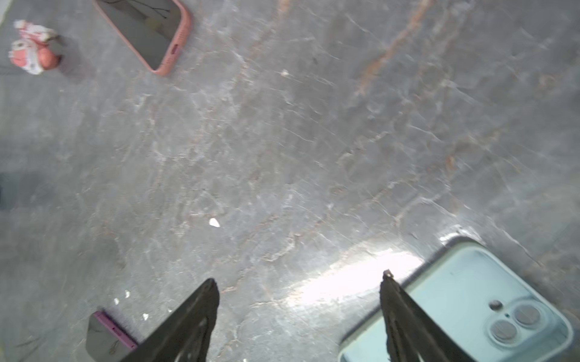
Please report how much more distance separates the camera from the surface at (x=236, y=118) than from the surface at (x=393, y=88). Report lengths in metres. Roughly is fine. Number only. 0.05
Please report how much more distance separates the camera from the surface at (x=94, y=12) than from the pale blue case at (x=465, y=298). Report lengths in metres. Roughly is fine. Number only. 0.13
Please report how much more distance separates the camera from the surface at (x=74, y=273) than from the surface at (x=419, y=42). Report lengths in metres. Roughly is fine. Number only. 0.18
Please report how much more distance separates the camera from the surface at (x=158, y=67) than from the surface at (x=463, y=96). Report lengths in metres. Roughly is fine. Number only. 0.08
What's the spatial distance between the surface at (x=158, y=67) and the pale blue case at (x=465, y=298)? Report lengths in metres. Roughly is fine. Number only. 0.35
